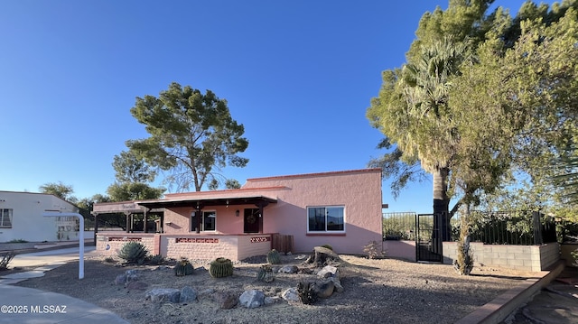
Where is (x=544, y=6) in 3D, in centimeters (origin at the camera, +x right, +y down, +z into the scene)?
(1248, -760, 1705)

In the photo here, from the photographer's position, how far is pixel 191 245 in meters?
15.3

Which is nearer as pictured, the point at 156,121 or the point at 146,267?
the point at 146,267

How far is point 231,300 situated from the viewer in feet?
22.5

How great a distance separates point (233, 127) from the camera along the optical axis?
29.2 meters

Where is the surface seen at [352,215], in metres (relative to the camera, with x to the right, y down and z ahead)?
(2.95, 2.47, 16.14)

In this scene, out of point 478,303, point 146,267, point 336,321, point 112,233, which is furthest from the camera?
point 112,233

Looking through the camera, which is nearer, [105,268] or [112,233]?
[105,268]

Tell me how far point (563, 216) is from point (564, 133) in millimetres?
2026

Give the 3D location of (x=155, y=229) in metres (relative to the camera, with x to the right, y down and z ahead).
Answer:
(-11.41, 5.80, 29.84)

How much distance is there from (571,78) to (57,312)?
38.6 feet

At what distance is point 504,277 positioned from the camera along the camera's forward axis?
33.2ft

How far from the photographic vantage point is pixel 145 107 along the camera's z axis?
2697cm

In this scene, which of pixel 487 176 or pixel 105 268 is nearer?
pixel 487 176

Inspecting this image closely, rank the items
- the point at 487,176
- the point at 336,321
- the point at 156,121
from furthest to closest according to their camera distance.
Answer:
1. the point at 156,121
2. the point at 487,176
3. the point at 336,321

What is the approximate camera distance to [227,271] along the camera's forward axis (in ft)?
31.2

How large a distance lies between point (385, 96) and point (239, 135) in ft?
45.8

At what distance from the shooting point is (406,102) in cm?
1648

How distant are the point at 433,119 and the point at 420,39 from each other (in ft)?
32.6

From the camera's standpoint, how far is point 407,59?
1925 cm

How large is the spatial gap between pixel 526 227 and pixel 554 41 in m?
7.21

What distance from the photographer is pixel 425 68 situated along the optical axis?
15.6 m

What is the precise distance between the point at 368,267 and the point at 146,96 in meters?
23.0
